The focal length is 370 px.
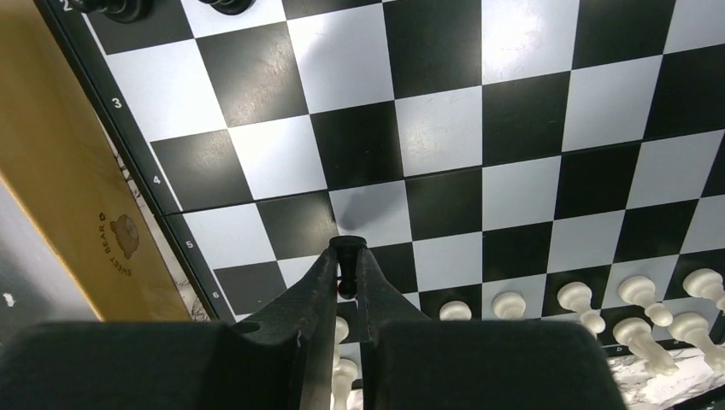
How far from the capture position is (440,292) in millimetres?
184

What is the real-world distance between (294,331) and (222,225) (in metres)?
0.107

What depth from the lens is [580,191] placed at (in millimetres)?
156

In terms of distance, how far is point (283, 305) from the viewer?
8.8 centimetres

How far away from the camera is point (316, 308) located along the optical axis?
8.6cm

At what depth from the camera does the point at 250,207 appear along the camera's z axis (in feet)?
0.515

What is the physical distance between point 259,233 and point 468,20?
0.117 metres

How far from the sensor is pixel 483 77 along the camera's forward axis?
13.1cm

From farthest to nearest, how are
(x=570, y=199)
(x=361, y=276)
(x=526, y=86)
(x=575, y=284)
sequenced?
(x=575, y=284), (x=570, y=199), (x=526, y=86), (x=361, y=276)

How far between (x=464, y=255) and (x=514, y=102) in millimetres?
72

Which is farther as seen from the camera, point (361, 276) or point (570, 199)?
point (570, 199)

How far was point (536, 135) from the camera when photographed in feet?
0.467

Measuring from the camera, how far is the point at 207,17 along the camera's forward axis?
11.9 centimetres

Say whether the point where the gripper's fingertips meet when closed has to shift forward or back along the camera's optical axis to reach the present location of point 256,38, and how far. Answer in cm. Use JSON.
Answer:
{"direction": "back", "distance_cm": 2.6}

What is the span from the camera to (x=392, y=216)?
16.1 cm

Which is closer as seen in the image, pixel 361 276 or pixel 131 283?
pixel 361 276

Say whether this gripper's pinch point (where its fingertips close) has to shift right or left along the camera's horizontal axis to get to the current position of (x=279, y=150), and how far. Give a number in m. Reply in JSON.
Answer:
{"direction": "left", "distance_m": 0.026}

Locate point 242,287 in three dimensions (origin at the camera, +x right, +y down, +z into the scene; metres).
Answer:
(-0.061, 0.038, 0.181)

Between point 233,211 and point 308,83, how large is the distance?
64mm

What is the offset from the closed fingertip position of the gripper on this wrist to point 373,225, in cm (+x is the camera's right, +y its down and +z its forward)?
(1.0, -1.2, 1.4)

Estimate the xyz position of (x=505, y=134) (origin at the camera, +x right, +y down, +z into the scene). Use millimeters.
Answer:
(54, -29, 142)

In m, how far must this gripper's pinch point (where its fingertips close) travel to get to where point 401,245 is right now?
0.031

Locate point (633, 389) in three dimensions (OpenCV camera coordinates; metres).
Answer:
(0.192, 0.130, 0.264)

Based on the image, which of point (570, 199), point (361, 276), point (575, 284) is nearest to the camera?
point (361, 276)

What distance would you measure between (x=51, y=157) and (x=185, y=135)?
43 millimetres

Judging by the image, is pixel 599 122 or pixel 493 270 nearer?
pixel 599 122

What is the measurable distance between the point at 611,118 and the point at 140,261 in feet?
0.684
